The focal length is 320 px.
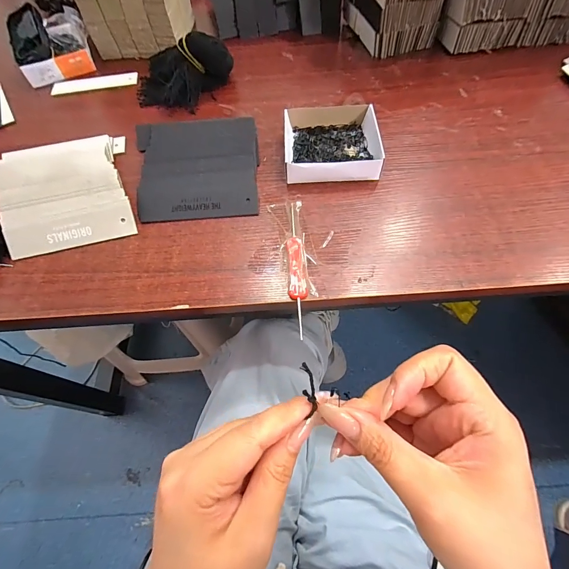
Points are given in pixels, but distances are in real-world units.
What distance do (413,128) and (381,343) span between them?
738 mm

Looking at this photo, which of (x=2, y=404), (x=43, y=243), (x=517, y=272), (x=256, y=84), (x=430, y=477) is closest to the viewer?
(x=430, y=477)

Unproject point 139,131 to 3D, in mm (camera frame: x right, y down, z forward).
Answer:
(-180, -191, 393)

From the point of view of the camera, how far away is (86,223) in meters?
0.33

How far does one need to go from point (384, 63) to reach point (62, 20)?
1.715ft

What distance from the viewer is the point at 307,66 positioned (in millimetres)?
482

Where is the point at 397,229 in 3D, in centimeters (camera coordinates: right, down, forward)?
(11.2, -5.4, 31.2)

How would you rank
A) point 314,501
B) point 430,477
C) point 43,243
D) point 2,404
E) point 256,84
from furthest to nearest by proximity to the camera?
point 2,404, point 256,84, point 314,501, point 43,243, point 430,477

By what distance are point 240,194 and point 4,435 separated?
1.13 m

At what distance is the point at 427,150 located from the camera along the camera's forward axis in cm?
36.9

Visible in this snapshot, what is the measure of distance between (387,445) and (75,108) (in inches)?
23.22

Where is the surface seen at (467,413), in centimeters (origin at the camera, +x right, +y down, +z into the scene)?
(7.9, 5.5, 13.6)

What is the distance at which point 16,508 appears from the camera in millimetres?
860

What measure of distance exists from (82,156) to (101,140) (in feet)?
0.12

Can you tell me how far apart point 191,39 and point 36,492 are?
3.804ft

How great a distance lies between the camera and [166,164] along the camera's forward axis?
35.5 centimetres

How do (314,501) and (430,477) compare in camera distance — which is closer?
(430,477)

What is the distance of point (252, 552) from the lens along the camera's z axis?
13.2cm

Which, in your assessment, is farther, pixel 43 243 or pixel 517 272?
pixel 43 243

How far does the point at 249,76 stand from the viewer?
474mm

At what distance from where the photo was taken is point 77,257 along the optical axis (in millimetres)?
319

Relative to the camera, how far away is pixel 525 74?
431 millimetres
